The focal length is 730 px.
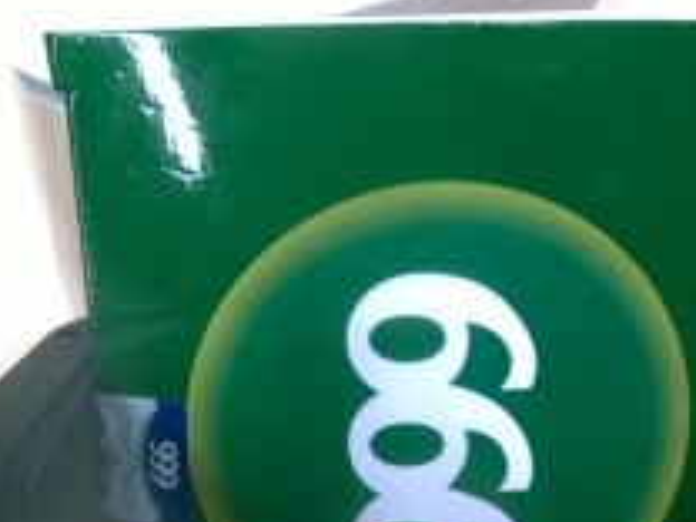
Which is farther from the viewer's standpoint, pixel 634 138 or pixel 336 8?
pixel 336 8

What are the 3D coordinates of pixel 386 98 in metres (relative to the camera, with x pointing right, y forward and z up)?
(0.004, 0.072, 0.016)

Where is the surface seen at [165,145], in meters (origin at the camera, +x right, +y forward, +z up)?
(-0.018, 0.074, 0.011)

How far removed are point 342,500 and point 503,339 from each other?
2.4cm

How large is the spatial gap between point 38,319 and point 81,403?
22.3 cm

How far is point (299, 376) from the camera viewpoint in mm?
76

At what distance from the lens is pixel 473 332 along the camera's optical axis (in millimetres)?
74

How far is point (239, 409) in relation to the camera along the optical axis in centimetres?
7.7

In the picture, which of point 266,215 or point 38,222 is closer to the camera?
point 266,215

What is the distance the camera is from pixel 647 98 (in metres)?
0.07

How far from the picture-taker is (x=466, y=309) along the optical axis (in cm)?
7.4

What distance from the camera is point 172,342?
0.08 meters

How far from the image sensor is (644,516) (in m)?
0.08

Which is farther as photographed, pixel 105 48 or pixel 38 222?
pixel 38 222

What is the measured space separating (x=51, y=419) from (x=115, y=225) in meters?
0.02

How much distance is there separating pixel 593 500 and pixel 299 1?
0.31 metres

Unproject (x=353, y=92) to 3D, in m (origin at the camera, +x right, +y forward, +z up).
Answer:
(0.001, 0.072, 0.016)

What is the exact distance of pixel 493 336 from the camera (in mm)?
74

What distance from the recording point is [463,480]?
0.08m

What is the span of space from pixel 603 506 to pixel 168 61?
0.06m
